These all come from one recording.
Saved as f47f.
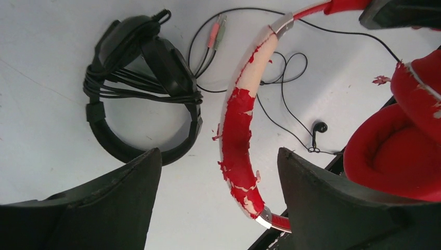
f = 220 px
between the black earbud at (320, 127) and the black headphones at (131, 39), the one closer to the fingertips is the black headphones.
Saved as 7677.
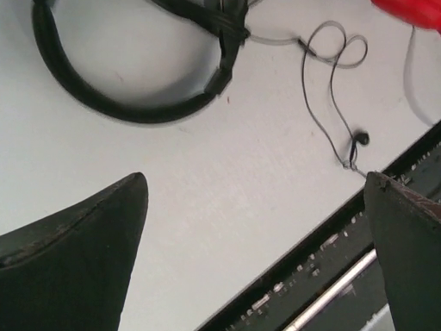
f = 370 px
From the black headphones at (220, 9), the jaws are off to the right as seen in the photo.
